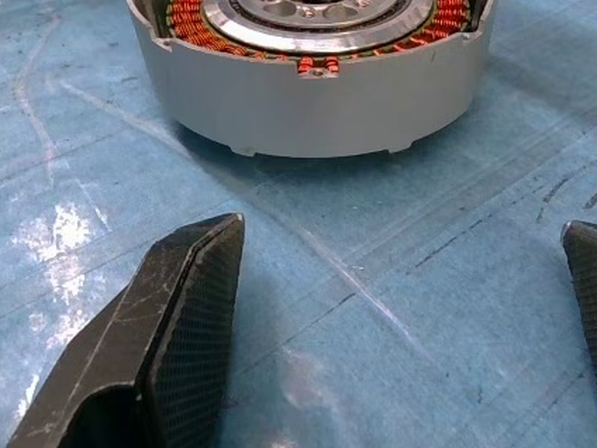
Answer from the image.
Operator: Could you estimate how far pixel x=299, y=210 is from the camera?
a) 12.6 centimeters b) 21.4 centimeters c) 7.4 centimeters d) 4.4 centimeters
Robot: a
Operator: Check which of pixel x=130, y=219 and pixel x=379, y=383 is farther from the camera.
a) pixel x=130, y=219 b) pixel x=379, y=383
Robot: a
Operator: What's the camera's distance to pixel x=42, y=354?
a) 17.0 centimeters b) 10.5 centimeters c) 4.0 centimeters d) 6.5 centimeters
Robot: b
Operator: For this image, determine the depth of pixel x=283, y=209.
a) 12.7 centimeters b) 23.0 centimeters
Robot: a
